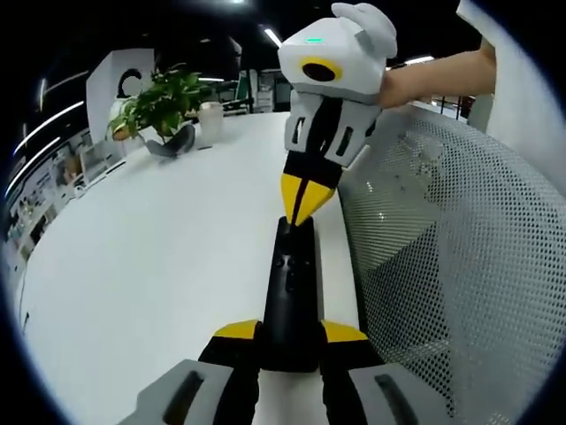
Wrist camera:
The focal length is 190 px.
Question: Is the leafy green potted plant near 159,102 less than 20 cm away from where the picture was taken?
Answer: No

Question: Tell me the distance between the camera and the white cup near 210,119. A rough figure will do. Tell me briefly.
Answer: I'd say 46 cm.

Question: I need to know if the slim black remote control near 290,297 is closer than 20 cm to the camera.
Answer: Yes

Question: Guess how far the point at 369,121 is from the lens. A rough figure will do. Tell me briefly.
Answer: 12 cm.

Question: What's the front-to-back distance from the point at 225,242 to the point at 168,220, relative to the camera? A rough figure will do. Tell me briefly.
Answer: 3 cm.

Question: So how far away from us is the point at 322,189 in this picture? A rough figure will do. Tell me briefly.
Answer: That's 15 cm.

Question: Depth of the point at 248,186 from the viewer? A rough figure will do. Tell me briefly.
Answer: I'd estimate 29 cm.

